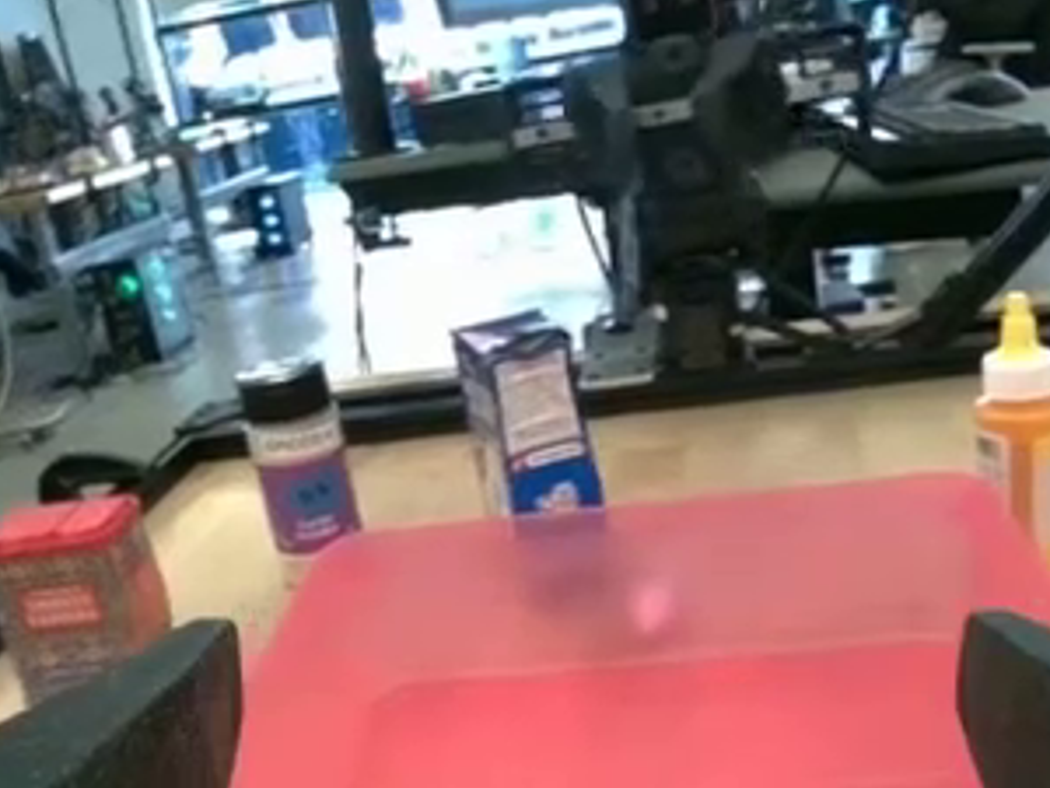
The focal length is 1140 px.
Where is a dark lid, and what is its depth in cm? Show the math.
Location: (281, 390)
Opposite edges: (240, 402), (328, 380)
Size in pixels = sqrt((328 - 240)^2 + (402 - 380)^2) = 91 px
Real size ≈ 4.6 cm
Depth = focal length * real size / size in pixels = 1140 * 4.6 / 91 = 57.6 cm
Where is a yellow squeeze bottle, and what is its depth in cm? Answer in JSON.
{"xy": [1020, 404], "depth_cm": 43.7}
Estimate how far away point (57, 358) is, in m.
4.66
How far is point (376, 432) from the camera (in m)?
0.79
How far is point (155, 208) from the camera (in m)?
5.01
